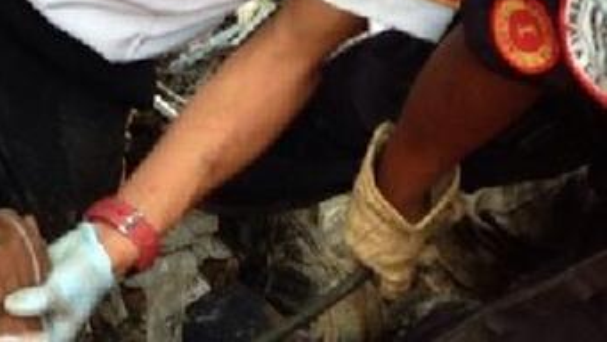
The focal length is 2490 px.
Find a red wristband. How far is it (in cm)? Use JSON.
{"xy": [129, 227], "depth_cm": 236.3}
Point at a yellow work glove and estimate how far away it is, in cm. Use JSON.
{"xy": [390, 227], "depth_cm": 245.0}
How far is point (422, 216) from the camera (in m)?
2.458
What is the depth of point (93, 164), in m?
2.579
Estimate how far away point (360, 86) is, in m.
2.486
